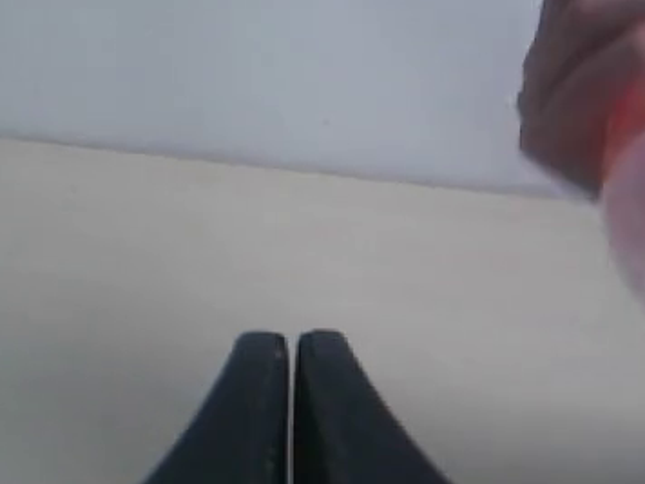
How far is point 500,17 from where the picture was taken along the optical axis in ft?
1.970

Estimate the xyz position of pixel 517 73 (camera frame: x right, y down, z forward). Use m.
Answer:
(0.138, -0.119, 0.628)

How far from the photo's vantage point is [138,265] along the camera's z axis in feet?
1.986

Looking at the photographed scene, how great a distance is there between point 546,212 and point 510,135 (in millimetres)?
64

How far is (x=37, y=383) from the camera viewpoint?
513mm

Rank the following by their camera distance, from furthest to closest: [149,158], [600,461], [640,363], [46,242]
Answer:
[149,158] > [46,242] > [640,363] > [600,461]

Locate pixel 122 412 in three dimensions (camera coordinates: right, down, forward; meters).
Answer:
(-0.109, 0.092, 0.497)

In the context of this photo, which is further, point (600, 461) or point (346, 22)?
point (346, 22)

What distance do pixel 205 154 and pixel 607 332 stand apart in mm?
343

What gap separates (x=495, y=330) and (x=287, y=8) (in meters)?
0.264

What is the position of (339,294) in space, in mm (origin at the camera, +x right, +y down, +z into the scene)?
(11, 34, 587)

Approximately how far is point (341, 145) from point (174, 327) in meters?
0.223

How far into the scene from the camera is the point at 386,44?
631 mm

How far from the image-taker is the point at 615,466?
1.581ft

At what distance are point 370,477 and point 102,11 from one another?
627mm

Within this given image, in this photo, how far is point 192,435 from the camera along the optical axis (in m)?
0.091

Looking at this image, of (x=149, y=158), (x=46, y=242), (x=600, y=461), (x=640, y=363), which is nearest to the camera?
(x=600, y=461)

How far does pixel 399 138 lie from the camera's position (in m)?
0.688

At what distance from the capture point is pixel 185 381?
519 millimetres

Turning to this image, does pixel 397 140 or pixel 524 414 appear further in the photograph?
pixel 397 140

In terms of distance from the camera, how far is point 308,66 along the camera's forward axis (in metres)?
0.656

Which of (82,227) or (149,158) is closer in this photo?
(82,227)

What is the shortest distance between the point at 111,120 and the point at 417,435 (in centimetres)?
38.2
